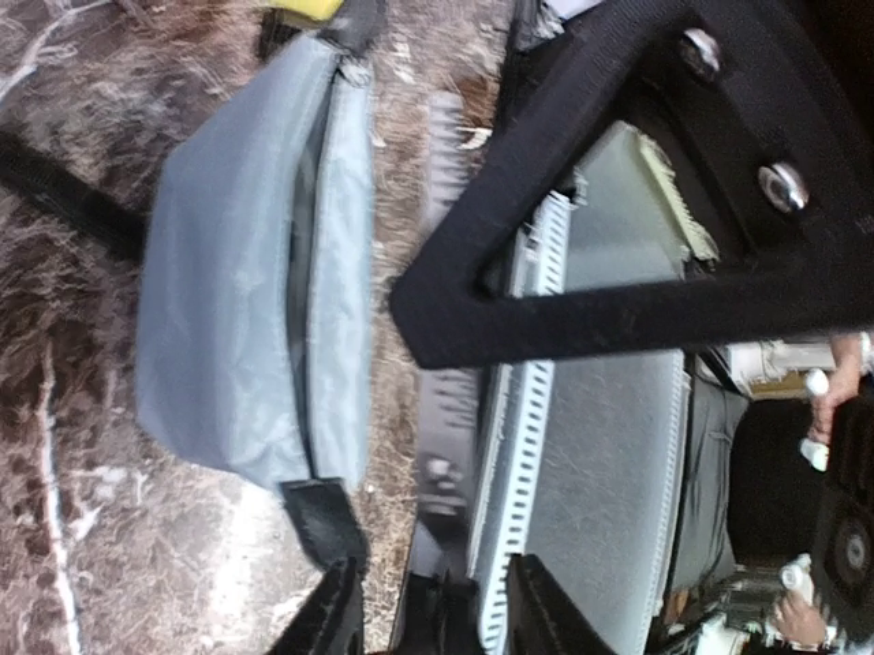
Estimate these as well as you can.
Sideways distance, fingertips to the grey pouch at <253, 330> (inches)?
It comes to 2.4 inches left.
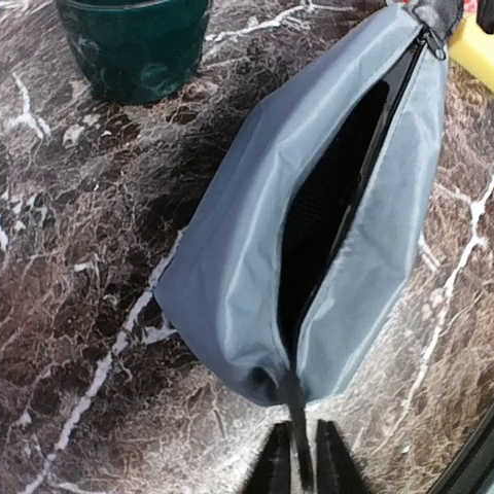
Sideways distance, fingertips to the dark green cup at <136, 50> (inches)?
It comes to 3.2 inches left.
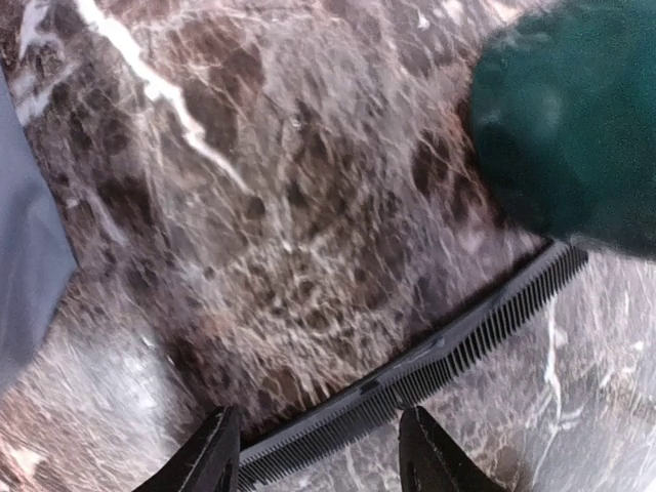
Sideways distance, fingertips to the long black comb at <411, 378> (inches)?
It comes to 1.2 inches right.
